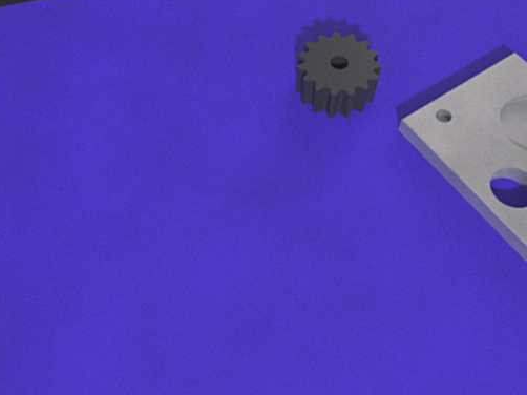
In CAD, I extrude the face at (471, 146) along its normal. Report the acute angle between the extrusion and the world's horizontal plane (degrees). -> 90°.
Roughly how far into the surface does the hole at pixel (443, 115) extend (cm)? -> 0.5 cm.
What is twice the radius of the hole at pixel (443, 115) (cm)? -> 0.8 cm.
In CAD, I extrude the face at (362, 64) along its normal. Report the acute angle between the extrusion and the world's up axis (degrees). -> 0°.
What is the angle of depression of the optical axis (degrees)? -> 61°.
